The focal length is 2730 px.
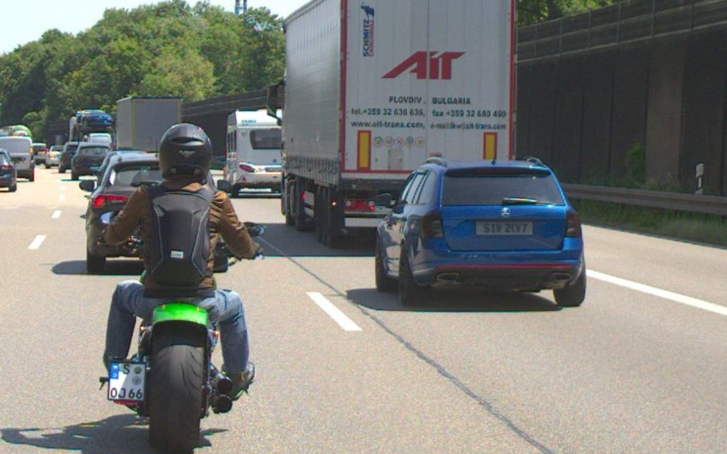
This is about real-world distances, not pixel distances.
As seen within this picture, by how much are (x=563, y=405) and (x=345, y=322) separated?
7.72 metres

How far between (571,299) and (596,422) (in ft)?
40.1

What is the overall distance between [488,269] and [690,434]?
10.7m

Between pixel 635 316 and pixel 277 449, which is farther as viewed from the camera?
pixel 635 316

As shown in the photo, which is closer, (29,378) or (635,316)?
(29,378)

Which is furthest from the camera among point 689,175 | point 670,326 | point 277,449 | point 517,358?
point 689,175

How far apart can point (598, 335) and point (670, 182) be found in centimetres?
3471

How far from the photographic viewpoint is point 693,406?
16646mm

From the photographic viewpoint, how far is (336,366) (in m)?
19.2

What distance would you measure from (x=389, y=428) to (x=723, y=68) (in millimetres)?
42144

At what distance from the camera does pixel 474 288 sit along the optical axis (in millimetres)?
26315

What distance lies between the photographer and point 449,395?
1720cm

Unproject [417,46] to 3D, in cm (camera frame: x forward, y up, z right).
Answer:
(3894, 256, 78)

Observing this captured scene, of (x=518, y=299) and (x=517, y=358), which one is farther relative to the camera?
(x=518, y=299)

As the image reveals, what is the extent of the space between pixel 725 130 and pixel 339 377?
3850 centimetres

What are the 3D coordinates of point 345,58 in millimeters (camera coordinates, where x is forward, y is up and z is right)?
(43587, 2677, -282)

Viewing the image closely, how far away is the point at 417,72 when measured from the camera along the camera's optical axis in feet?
128

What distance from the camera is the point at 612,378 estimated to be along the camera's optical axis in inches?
733

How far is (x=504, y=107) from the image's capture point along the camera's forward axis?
128ft

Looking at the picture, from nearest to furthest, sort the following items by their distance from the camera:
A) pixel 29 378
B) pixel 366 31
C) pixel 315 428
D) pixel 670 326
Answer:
pixel 315 428, pixel 29 378, pixel 670 326, pixel 366 31

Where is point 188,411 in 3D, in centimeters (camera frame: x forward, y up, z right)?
(1281, -86, -83)

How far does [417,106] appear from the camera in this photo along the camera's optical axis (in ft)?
128

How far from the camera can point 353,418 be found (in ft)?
51.1
